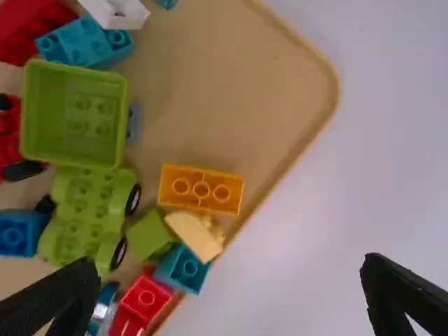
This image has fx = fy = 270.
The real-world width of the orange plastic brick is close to 3.2 cm.
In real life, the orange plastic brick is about 6.5 cm long.
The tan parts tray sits 22.2 cm from the camera.
